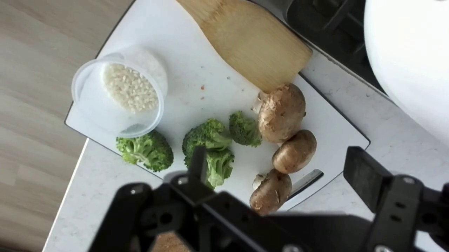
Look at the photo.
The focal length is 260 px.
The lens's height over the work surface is 10 inches.
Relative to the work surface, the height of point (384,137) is 0 inches.
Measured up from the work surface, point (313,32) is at 2 inches.
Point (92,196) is 0 inches above the work surface.
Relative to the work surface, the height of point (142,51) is 1 inch.
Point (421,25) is 5 inches above the work surface.
